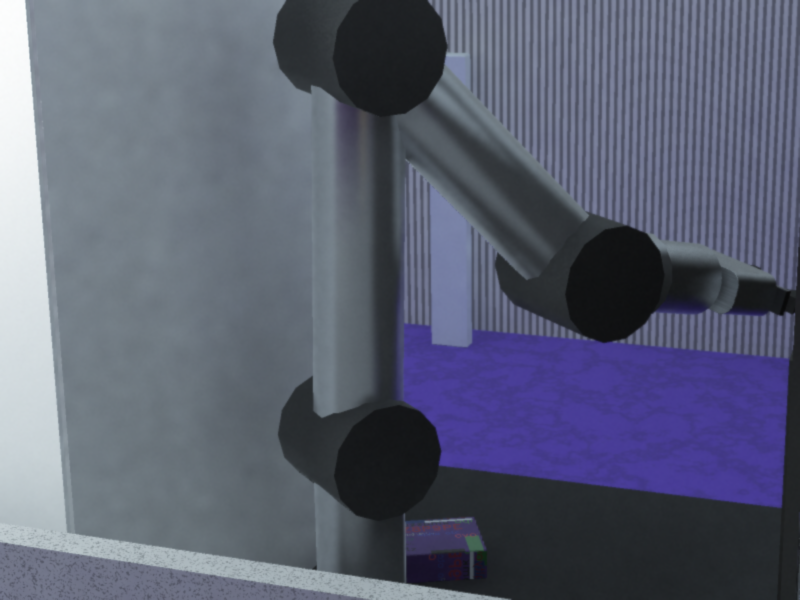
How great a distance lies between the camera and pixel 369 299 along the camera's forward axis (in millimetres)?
1243

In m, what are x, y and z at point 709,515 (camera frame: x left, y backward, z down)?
(-0.294, -1.613, 0.205)

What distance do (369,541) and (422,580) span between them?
0.20m

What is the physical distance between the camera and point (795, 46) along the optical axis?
14.574ft

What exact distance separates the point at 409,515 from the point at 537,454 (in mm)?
2431

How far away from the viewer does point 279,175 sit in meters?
1.39

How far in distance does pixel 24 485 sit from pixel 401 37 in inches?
16.07

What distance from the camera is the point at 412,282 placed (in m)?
5.01

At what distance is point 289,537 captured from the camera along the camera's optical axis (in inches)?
57.88

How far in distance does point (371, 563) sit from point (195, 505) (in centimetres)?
14.5

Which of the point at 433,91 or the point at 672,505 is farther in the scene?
the point at 672,505

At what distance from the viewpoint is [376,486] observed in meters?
1.27

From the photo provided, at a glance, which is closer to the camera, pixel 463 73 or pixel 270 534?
pixel 270 534

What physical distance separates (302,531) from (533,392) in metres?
2.99

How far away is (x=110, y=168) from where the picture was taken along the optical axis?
46.06 inches

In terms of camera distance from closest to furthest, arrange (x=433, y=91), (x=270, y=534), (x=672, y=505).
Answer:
(x=433, y=91) → (x=270, y=534) → (x=672, y=505)

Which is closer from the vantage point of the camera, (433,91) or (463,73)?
(433,91)

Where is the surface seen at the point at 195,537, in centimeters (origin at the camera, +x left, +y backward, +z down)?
(16.0, -132.7, 18.6)

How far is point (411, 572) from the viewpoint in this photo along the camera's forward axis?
1481 millimetres

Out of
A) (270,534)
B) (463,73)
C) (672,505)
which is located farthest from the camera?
(463,73)

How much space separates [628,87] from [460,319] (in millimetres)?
797

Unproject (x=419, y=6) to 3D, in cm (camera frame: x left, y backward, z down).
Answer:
(-1.4, -118.6, -20.5)

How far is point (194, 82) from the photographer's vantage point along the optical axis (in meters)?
1.25
